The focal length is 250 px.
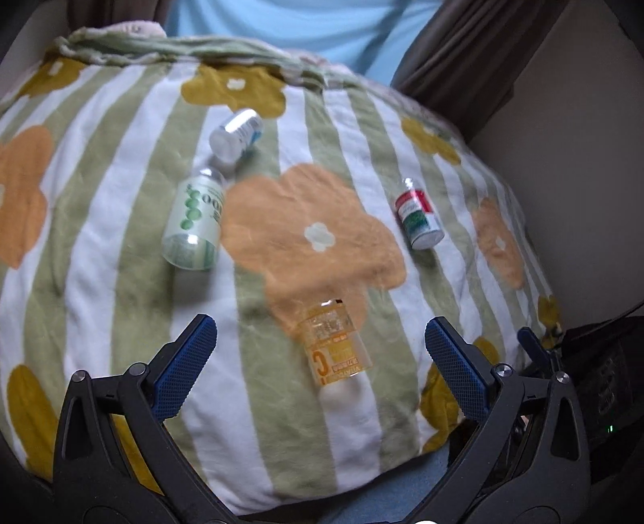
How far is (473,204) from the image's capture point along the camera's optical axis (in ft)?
1.926

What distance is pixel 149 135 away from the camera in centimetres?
31.7

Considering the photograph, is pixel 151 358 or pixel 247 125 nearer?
pixel 151 358

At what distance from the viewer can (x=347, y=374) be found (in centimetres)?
21.5

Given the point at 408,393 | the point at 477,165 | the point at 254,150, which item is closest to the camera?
the point at 408,393

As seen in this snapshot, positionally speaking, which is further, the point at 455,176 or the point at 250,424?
the point at 455,176

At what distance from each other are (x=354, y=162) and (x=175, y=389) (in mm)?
491

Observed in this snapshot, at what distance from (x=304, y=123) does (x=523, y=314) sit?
2.303 ft

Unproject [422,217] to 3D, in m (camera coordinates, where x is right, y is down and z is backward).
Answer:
(0.169, -0.057, -0.382)

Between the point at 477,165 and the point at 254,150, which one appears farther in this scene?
the point at 477,165

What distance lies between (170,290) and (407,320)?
304 mm

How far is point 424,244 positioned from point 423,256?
26 mm

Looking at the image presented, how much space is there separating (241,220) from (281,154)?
0.172m

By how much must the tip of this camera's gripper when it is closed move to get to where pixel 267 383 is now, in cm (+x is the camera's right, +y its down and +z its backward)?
(-5.2, 9.6, -8.7)

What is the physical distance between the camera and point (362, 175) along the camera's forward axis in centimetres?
46.8

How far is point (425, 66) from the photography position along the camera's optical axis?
0.779 m

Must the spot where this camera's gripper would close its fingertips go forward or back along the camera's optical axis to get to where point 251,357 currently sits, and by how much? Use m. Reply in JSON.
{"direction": "forward", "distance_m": 0.096}

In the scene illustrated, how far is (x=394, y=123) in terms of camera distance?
1.983 feet

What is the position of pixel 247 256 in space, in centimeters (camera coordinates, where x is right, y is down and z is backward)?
(-8.7, 0.6, -28.7)

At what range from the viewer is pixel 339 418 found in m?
0.220

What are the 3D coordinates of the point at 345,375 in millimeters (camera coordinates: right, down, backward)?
(24, 118, -215)

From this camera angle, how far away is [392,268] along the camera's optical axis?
368 millimetres

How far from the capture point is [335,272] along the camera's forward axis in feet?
1.059

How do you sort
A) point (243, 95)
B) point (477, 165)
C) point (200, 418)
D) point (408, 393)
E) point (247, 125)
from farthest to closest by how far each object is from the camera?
point (477, 165) > point (243, 95) > point (247, 125) > point (408, 393) > point (200, 418)

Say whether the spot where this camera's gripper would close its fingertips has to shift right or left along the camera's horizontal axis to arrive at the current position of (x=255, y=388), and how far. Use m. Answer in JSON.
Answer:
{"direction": "left", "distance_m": 0.063}

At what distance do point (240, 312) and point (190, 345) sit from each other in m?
0.170

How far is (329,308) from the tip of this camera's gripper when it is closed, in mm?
125
